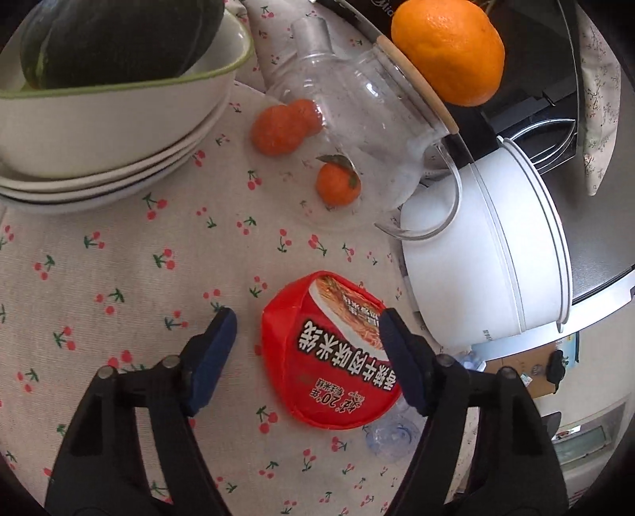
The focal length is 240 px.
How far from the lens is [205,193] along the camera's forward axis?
13.2cm

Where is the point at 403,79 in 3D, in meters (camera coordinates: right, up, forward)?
(0.054, 0.095, 0.104)

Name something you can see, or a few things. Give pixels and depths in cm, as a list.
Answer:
- red noodle lid (330, 353): 12.3 cm

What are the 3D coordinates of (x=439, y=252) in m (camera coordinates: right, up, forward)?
(0.128, -0.003, 0.211)

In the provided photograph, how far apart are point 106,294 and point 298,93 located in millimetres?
147

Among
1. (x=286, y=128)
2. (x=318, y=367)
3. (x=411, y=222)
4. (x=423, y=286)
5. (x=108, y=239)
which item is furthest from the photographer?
(x=411, y=222)

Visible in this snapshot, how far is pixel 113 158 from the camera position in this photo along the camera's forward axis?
0.06 meters

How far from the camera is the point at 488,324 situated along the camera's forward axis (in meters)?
0.19

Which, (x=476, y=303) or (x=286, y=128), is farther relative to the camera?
(x=476, y=303)

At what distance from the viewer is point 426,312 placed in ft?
0.75

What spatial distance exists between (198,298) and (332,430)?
12.3cm

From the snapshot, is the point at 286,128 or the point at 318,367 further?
the point at 286,128

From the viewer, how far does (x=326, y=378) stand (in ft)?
0.39

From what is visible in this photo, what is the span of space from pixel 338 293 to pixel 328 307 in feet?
0.06

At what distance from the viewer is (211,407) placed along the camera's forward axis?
0.309 ft

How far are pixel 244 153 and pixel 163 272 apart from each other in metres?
0.10

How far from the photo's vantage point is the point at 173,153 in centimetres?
8.8

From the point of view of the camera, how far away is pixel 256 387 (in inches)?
4.47
